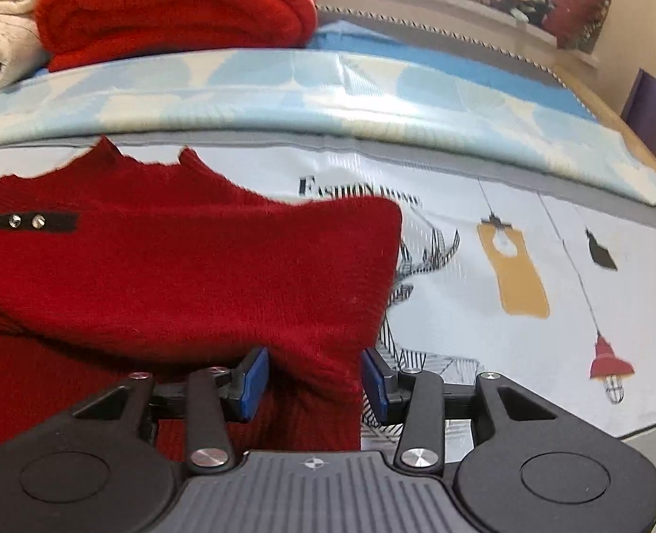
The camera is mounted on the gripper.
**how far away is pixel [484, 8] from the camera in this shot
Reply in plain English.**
Maybe 0.799 m.

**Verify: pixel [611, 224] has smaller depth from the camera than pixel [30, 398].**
no

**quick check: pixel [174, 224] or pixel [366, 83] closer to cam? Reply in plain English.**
Pixel [174, 224], by the look of it.

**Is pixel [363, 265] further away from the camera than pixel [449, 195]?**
no

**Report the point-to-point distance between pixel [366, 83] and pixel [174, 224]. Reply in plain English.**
They're about 0.402 m apart.

